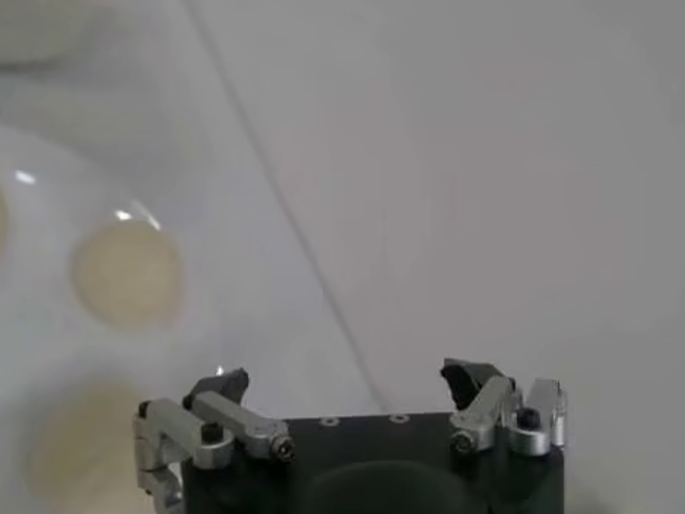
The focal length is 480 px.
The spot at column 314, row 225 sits 25.0 inches from the camera.
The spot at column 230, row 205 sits 22.6 inches from the camera.
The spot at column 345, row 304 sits 25.1 inches from the camera.
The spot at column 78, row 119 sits 16.9 inches from the camera.
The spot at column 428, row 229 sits 22.5 inches from the camera.
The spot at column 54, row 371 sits 11.9 inches from the camera.
